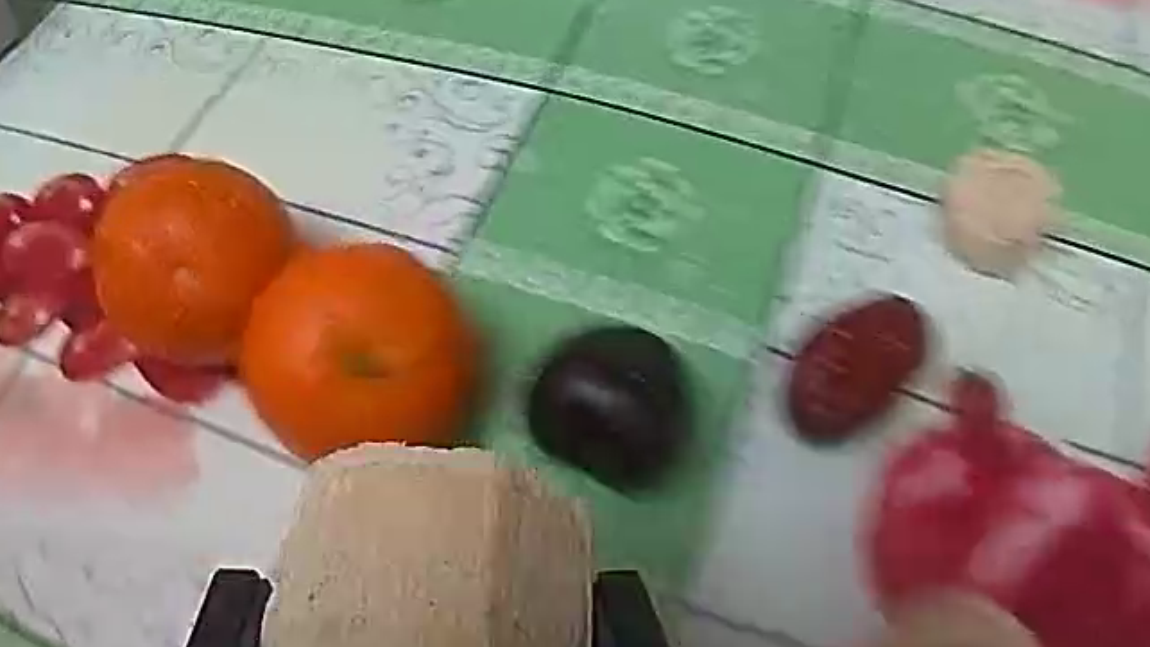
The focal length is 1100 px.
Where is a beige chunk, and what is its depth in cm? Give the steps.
Pixel: (427, 628)
Endpoints: (264, 624), (588, 638)
Size in pixels = sqrt((588 - 264)**2 + (638 - 624)**2) = 324 px
True size ~ 3.2 cm
Distance = focal length * true size / size in pixels = 1100 * 3.2 / 324 = 10.9 cm
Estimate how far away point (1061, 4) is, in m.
0.23
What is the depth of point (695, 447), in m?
0.17
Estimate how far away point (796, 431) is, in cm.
16.9
